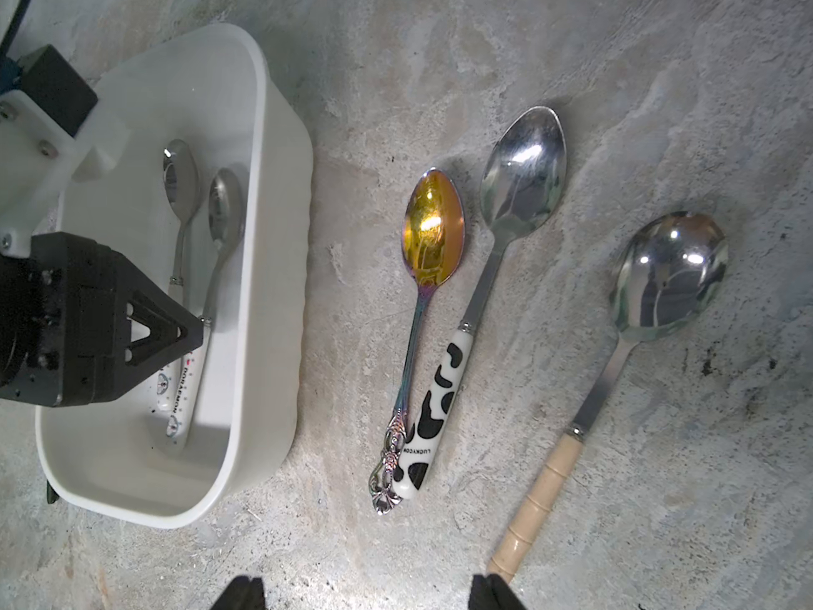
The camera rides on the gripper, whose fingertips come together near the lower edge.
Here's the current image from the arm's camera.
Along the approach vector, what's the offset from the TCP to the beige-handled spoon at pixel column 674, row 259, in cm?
9.3 cm
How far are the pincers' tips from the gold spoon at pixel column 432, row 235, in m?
0.156 m
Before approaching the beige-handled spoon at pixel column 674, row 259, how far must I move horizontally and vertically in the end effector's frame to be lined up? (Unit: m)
right: 0.118 m, up: 0.049 m
